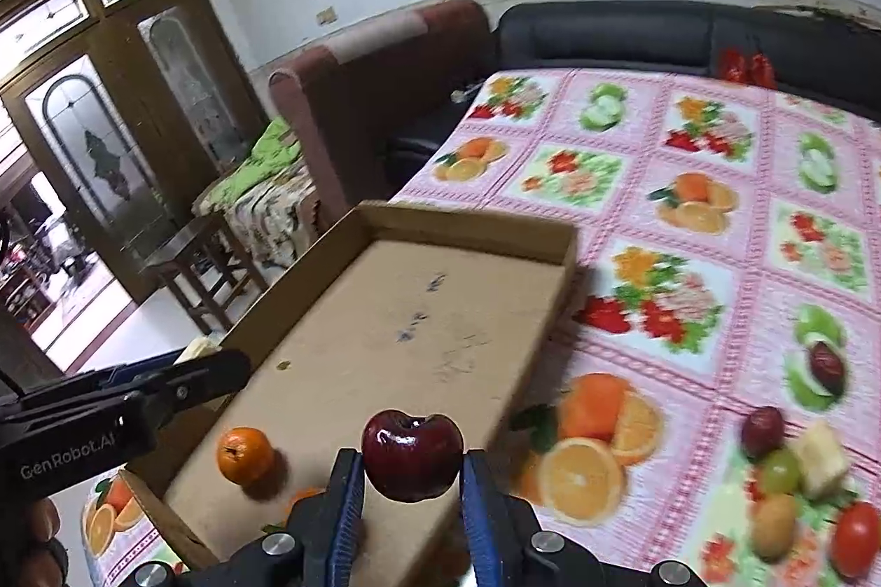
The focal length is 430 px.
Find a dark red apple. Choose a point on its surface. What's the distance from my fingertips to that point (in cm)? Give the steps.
Where the fingertips would meet: at (411, 470), depth ≈ 12.9 cm
Dark red apple: at (410, 455), depth ≈ 11.6 cm
Forward = object depth − fingertip depth = 11.6 − 12.9 = -1.3 cm
Right of the fingertips ≈ 0.0 cm
Down from the fingertips ≈ -0.8 cm
Distance = √(forward² + right² + down²) = √((-1.3)² + 0.0² + (-0.8)²) = 1.5 cm
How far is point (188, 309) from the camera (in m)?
1.839
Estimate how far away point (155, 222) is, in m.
2.591
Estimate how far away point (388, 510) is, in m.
0.213
